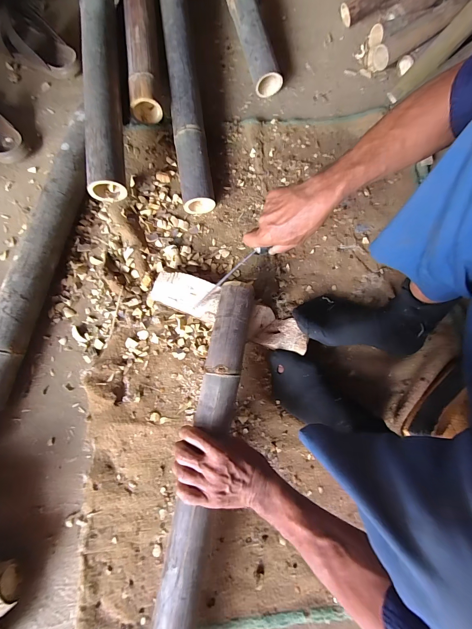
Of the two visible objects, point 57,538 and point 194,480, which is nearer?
point 194,480

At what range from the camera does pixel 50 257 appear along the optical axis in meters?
0.553

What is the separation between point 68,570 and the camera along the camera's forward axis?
475 mm

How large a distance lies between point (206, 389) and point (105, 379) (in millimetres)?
205

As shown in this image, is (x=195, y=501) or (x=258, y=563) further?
(x=258, y=563)

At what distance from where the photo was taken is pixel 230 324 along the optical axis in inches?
18.71

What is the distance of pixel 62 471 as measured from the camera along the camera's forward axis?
510 mm

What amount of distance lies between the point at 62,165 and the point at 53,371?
40.4 centimetres

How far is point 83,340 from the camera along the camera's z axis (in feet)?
1.852

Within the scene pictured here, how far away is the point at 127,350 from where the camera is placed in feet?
1.821

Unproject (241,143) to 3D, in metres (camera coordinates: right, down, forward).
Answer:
(0.012, -0.397, 0.677)

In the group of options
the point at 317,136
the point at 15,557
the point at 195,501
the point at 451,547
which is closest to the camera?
the point at 451,547

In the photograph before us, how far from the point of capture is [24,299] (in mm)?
524

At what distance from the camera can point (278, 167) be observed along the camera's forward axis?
666 millimetres

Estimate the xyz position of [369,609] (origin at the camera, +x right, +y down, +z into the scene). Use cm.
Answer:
(12.8, 28.4, 28.0)

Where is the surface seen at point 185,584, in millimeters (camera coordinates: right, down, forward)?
(-68, 361, 389)

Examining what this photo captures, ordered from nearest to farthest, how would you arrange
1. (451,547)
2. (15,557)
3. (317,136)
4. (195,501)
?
(451,547) < (195,501) < (15,557) < (317,136)

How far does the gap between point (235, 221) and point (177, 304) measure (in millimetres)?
226

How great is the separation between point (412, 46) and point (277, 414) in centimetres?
87.0

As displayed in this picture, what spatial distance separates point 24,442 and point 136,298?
0.321m

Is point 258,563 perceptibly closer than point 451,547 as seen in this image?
No

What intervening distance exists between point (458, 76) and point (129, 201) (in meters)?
0.559

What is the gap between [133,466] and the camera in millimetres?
509
